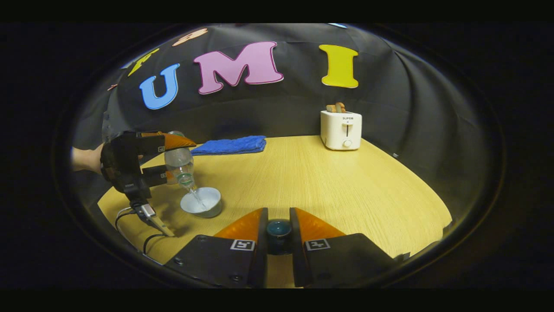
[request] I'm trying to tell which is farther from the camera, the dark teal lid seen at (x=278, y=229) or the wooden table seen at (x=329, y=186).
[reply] The wooden table.
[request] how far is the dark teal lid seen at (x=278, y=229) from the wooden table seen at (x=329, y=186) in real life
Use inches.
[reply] 9.1 inches.
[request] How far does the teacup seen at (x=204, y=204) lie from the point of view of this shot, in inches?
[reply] 9.5 inches.
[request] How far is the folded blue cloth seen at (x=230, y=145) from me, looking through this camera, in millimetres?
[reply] 611 millimetres.
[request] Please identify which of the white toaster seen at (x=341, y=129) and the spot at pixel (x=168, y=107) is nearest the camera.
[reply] The white toaster seen at (x=341, y=129).
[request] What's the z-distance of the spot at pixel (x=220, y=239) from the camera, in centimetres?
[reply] 6.9 centimetres.
